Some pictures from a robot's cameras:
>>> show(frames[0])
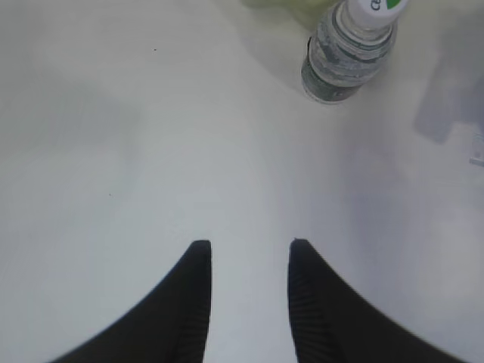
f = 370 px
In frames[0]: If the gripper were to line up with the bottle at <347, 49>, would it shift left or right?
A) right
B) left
A) right
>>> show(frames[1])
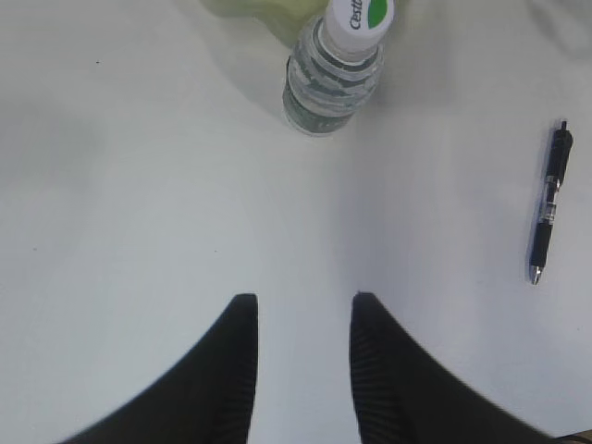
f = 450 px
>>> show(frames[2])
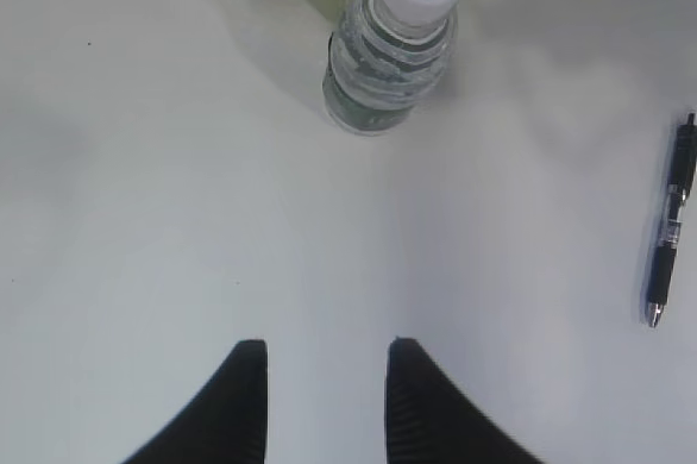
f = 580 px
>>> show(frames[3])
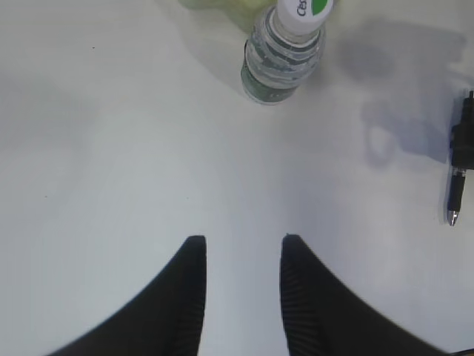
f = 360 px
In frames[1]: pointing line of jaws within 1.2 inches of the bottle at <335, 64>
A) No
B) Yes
A) No
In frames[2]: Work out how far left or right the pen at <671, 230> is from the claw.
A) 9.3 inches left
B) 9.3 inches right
B) 9.3 inches right
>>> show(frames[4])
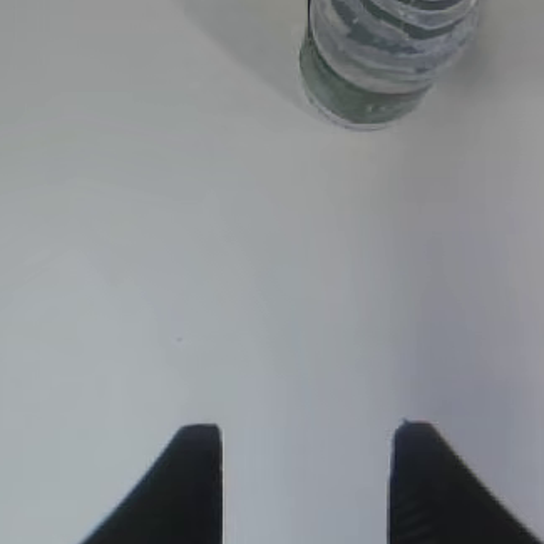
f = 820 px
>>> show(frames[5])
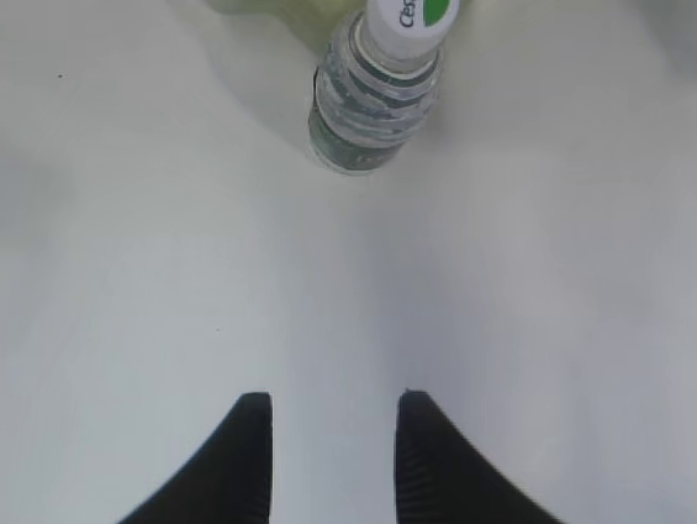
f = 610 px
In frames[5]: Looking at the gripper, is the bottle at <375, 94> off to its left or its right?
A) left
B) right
B) right
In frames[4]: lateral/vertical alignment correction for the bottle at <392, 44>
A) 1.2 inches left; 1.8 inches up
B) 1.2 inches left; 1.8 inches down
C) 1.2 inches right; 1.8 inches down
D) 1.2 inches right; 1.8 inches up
D) 1.2 inches right; 1.8 inches up
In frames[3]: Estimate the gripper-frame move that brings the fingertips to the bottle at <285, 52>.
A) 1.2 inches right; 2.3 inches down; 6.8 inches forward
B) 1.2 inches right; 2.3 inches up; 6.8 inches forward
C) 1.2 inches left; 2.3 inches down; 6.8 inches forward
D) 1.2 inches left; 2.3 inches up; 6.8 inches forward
B) 1.2 inches right; 2.3 inches up; 6.8 inches forward
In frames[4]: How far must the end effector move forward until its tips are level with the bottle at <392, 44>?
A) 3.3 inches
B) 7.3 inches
B) 7.3 inches
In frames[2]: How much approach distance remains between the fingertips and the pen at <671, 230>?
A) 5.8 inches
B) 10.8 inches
B) 10.8 inches
